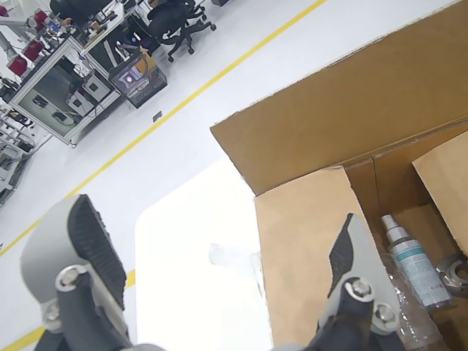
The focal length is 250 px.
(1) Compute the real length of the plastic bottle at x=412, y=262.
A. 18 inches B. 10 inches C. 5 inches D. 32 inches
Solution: C.
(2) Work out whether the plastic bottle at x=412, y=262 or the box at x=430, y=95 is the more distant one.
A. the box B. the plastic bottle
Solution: B.
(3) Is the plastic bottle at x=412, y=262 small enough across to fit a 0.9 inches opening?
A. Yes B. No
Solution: B.
